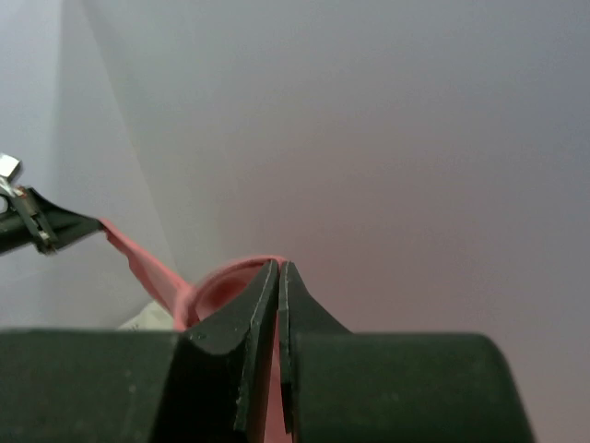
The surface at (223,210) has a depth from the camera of 81.3 cm.
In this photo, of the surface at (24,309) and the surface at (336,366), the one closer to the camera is the surface at (336,366).
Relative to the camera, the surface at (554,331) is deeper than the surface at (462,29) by 6.7 cm.
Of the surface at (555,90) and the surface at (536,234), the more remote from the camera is the surface at (536,234).
